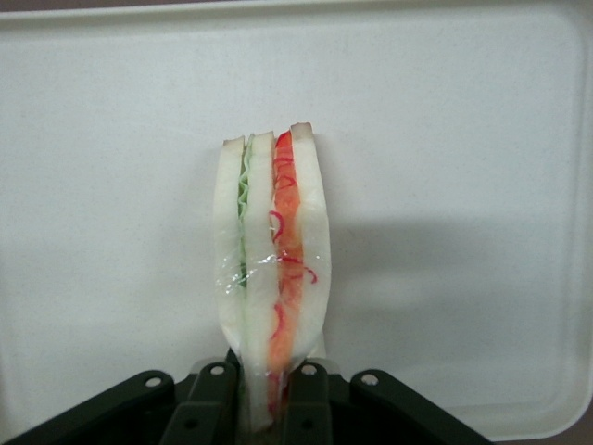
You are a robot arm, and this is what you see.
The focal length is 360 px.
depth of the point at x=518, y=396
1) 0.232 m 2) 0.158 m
1) 0.232 m
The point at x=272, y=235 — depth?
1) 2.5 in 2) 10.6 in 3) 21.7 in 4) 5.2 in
4) 5.2 in
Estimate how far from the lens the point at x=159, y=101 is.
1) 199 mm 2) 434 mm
1) 199 mm
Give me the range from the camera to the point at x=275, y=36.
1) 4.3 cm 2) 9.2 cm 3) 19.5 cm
3) 19.5 cm
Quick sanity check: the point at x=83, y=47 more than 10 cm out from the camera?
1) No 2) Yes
2) Yes
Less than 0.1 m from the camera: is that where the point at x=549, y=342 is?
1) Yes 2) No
2) No
